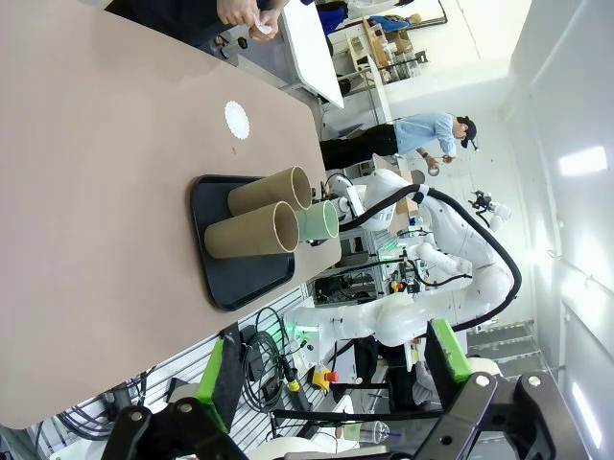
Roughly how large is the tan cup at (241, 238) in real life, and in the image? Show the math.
Actual size ~ 17.4 cm
Edge pixels: (206, 249), (296, 223)
Size in pixels = sqrt((296 - 206)**2 + (249 - 223)**2) = 94 px
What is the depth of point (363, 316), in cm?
107.1
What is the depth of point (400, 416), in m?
0.68
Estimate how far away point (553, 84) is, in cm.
250.7
